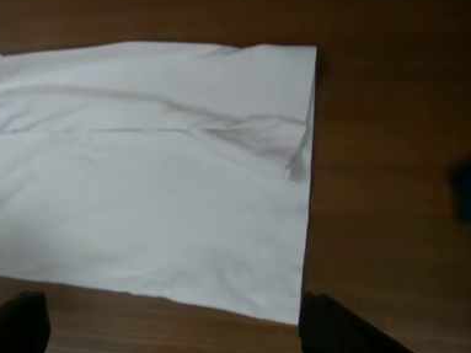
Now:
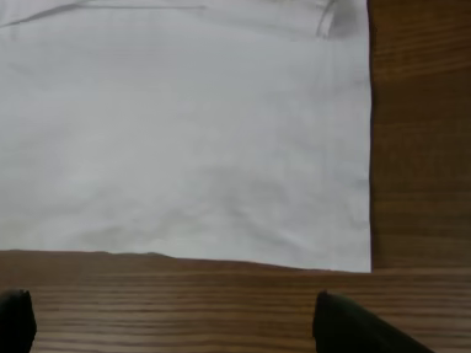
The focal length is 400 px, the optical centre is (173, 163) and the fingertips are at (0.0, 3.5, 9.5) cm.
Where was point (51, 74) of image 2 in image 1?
[110, 168]
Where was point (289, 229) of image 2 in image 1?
[252, 292]
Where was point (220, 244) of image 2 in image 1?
[207, 296]
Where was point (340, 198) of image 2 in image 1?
[284, 276]
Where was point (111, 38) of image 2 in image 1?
[156, 155]
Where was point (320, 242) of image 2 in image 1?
[270, 303]
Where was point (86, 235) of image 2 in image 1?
[116, 279]
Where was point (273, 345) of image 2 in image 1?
out of view
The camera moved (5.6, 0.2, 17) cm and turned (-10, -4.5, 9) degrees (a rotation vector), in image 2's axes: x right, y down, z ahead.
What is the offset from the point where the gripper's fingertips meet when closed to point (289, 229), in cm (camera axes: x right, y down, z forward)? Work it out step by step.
In image 1: (252, 292)
Lens distortion: small, but there's too little parallax to triangulate reliably
Estimated depth ≈ 26.9 cm
Right of the camera = (x - centre x) × depth / focal length = (289 - 173) × 26.9 / 400 = 7.8 cm
Down from the camera = (y - centre y) × depth / focal length = (229 - 163) × 26.9 / 400 = 4.4 cm
From the fingertips = (right, down, depth) - fingertips = (7.8, 4.4, 26.9) - (0.0, 3.5, 9.5) = (7.8, 0.9, 17.4) cm
Between the fingers? no
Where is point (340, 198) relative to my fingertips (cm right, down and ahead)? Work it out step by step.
In image 1: (284, 276)
Lens distortion: small
Corrected for the turn = (284, 276) rotated by (10, 4.5, -9) degrees = (326, 185)
Disparity in x = 326 - 340 = -14 px
Pixels from centre = 326 - 173 = 153 px
Depth = (focal length × move right - pixels from centre × move ahead) / disparity = (400 × 5.6 - 153 × 17) / (-14) = (2240 - 2601) / (-14) = -361 / (-14) = 25.8 cm
Right of the camera = (x - centre x) × depth / focal length = (340 - 173) × 25.8 / 400 = 10.8 cm
Down from the camera = (y - centre y) × depth / focal length = (198 - 163) × 25.8 / 400 = 2.3 cm
From the fingertips = (right, down, depth) - fingertips = (10.8, 2.3, 25.8) - (0.0, 3.5, 9.5) = (10.8, -1.2, 16.3) cm
Between the fingers? no
